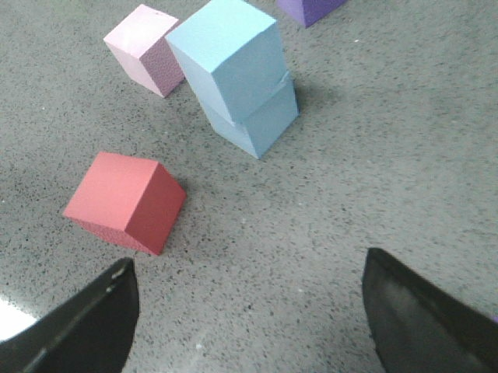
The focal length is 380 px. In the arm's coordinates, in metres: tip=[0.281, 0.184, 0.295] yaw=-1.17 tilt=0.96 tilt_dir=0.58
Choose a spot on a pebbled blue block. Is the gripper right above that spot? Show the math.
Pebbled blue block: at (227, 47)
Going straight down, the gripper lands at: (324, 364)
Offset right in the image ≈ -0.029 m
Offset up in the image ≈ 0.182 m
Image right, in the arm's axes = (cos(yaw), sin(yaw)) = (cos(-1.17), sin(-1.17)) = (0.390, -0.921)
Image up, in the arm's axes = (-sin(yaw), cos(yaw)) = (0.921, 0.390)
Move = offset right × image right + offset up × image up = -0.029 × (0.390, -0.921) + 0.182 × (0.921, 0.390) = (0.156, 0.098) m
Target = tip + move = (0.281, 0.184) + (0.156, 0.098) = (0.437, 0.282) m
Distance to move = √(0.156² + 0.098²) = 0.184 m
Lined up (within 0.02 m)? 0.184 ≥ 0.02, so no
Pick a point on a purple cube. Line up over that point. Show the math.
Purple cube: at (313, 13)
Going straight down, the gripper lands at: (324, 364)
Offset right in the image ≈ 0.032 m, ignoring height (the point only appears left of the landing spot because of the viewpoint)
Offset up in the image ≈ 0.340 m
Image right, in the arm's axes = (cos(yaw), sin(yaw)) = (cos(-1.17), sin(-1.17)) = (0.390, -0.921)
Image up, in the arm's axes = (-sin(yaw), cos(yaw)) = (0.921, 0.390)
Move = offset right × image right + offset up × image up = 0.032 × (0.390, -0.921) + 0.340 × (0.921, 0.390) = (0.326, 0.103) m
Target = tip + move = (0.281, 0.184) + (0.326, 0.103) = (0.607, 0.287) m
Distance to move = √(0.326² + 0.103²) = 0.342 m
Lined up already (within 0.02 m)? 0.342 ≥ 0.02, so no
